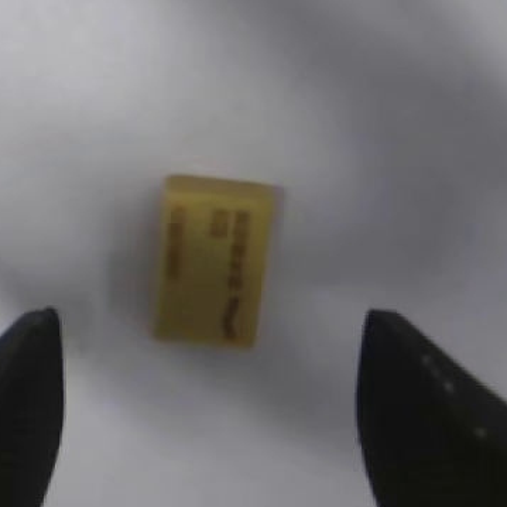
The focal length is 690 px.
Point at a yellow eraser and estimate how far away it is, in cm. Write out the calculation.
Location: (216, 221)
Edges: (203, 342), (220, 179)
Apparent span = √((220 - 203)² + (342 - 179)²) = 164 px
True span ≈ 3.4 cm
Distance from the camera = focal length × true span / apparent span = 690 × 3.4 / 164 = 14.3 cm
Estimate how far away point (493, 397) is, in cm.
8.9
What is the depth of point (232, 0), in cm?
13.5
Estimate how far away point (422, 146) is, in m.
0.143
